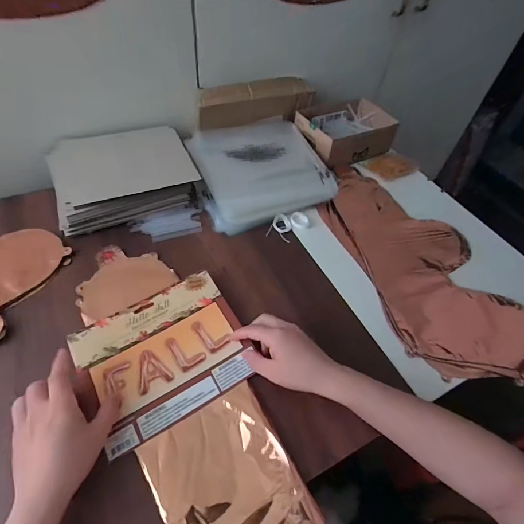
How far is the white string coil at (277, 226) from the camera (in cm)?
55.4
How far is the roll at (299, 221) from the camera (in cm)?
56.4
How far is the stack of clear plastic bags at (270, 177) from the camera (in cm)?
61.5
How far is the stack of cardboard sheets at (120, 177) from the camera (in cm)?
56.1
